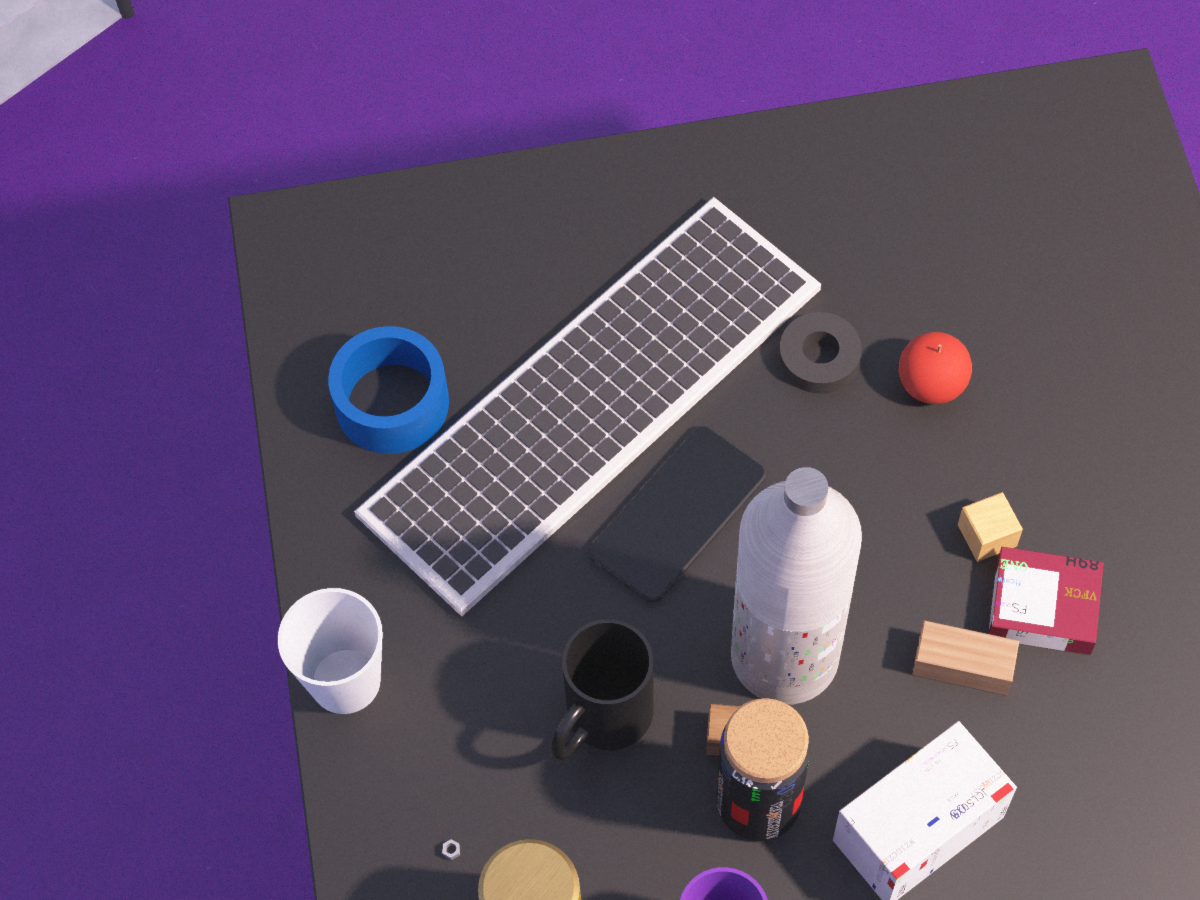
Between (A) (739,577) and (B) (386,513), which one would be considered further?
(B) (386,513)

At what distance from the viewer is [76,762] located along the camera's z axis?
2.74 metres

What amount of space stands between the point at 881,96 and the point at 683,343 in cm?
32.6

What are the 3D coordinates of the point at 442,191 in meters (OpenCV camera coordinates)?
(-0.142, -0.234, 2.060)

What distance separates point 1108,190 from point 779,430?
38.5 cm

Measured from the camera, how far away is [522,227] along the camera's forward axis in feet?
6.69

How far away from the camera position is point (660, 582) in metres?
1.87

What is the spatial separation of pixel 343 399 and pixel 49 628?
3.469 ft

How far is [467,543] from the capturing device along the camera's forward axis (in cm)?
188.6

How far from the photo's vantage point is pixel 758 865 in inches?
69.74

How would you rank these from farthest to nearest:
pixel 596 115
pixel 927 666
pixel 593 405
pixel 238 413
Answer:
1. pixel 596 115
2. pixel 238 413
3. pixel 593 405
4. pixel 927 666

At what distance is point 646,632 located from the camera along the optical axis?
6.108 feet

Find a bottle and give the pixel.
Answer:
(793, 587)

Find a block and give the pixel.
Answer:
(965, 657)

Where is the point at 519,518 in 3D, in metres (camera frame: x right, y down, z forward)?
(-0.067, 0.057, 1.892)

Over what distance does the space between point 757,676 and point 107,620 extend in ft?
4.15

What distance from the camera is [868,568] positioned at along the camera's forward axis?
188.2 cm

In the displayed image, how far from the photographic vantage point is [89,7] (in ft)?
10.65

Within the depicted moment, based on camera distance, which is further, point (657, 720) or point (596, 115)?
point (596, 115)
